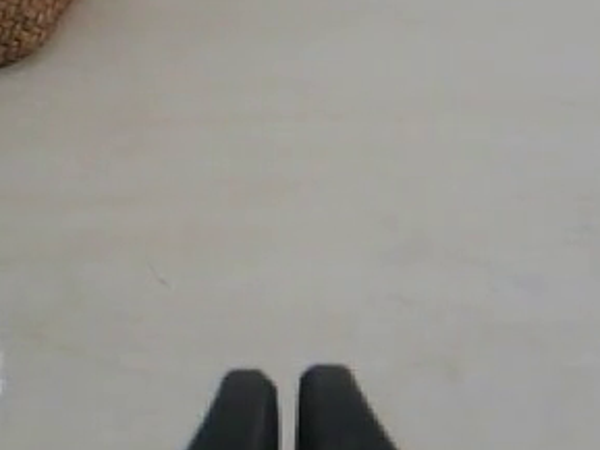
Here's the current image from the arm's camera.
<question>Roughly how far is the point at (71, 310) from the point at (260, 403) in the actual scene?</question>
<answer>Roughly 11.3 in in a straight line.</answer>
<question>Now find how far the point at (513, 276) is from the point at (127, 175).</question>
<answer>My estimate is 6.9 in.</answer>
<question>What margin of depth does the point at (127, 175) have over the point at (472, 310)?</question>
<answer>Around 3.3 in, I think.</answer>
<question>Distance of the point at (472, 310) relative to the point at (420, 260)?</question>
<answer>I'd say 1.3 in.</answer>
<question>how much further is the point at (61, 347) than the point at (260, 403) from the cam</question>
<answer>Looks like 10.3 in.</answer>
<question>How far off is the point at (420, 260) from whoever took this picture?</question>
<answer>Looks like 15.1 in.</answer>
<question>Estimate the camera's range to the point at (513, 276).</question>
<answer>Depth: 14.7 in.</answer>
